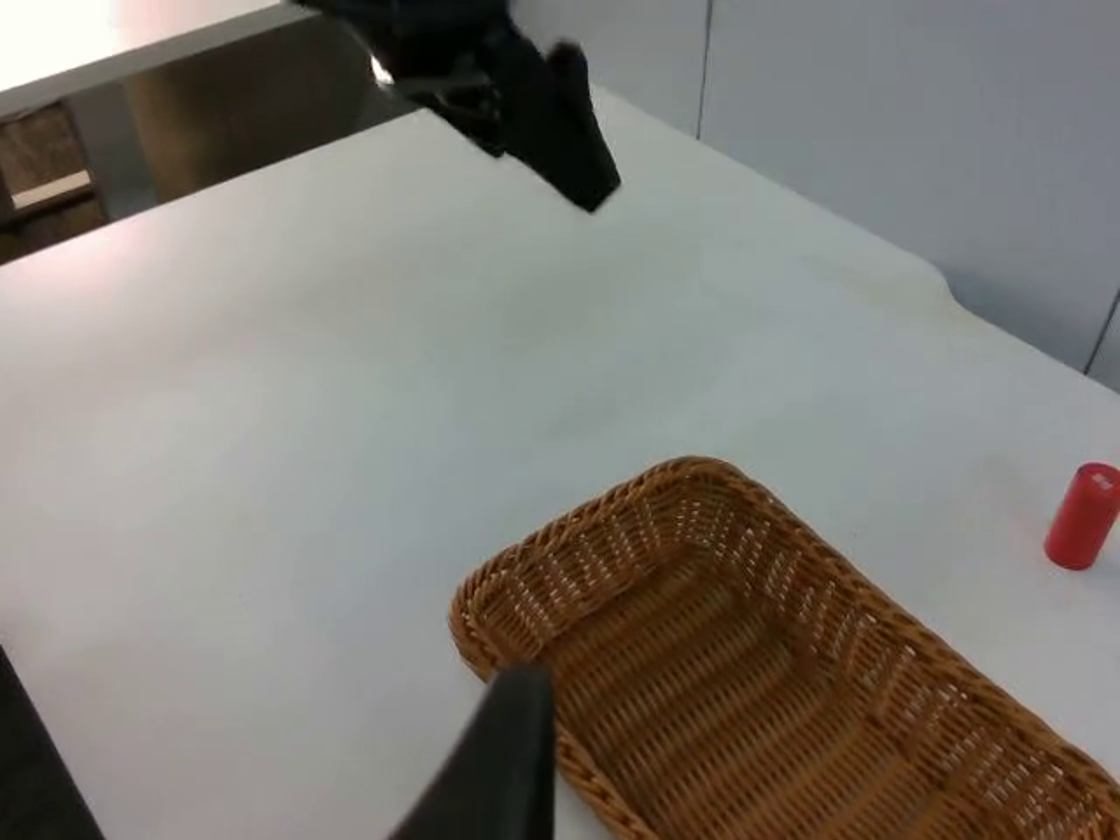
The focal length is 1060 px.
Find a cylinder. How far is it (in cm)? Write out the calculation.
Location: (1080, 517)
Opposite edges: (1062, 566), (1112, 466)
Apparent span = sqrt((1112 - 1062)^2 + (566 - 466)^2) = 112 px
Real span: about 6.7 cm
Distance from the camera = focal length * real span / apparent span = 1060 * 6.7 / 112 = 63.4 cm
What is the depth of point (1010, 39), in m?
0.73
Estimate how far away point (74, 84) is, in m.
1.05
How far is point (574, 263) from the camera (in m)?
0.86
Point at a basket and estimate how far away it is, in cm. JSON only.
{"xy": [700, 613], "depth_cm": 58.6}
